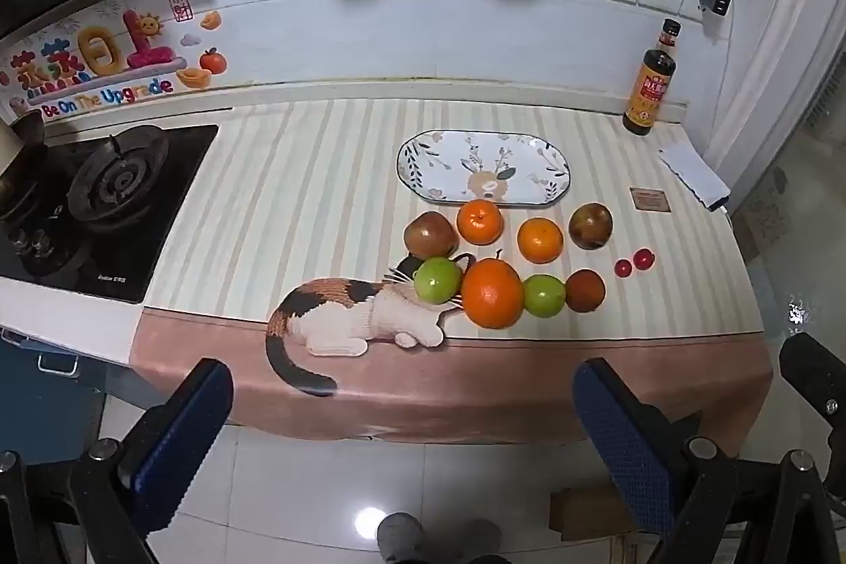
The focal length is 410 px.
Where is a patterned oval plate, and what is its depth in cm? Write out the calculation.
Position in the image: (452, 167)
Edges: (396, 164), (569, 171)
Span in the image = √((569 − 396)² + (171 − 164)²) = 173 px
True span ≈ 27.8 cm
Distance from the camera = focal length × true span / span in the image = 410 × 27.8 / 173 = 65.9 cm
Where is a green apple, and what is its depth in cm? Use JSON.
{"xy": [546, 294], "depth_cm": 48.4}
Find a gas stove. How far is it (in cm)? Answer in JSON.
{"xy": [90, 221], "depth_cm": 59.7}
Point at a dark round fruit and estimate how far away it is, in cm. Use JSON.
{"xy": [591, 224], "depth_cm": 52.8}
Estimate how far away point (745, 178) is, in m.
0.638
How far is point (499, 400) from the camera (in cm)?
45.3
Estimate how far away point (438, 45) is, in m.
0.675
